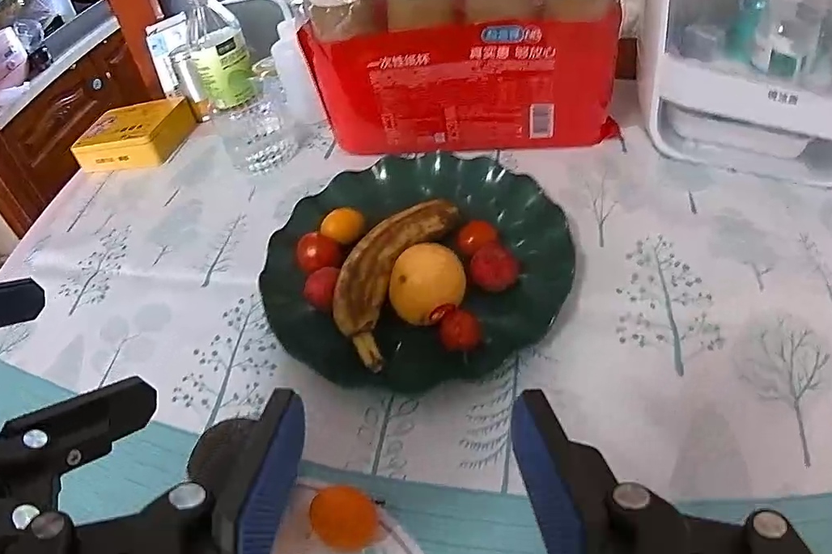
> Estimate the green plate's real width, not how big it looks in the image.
Around 23.7 cm.
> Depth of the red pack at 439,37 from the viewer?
Around 38.0 cm.
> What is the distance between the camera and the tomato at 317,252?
Around 37.9 cm.
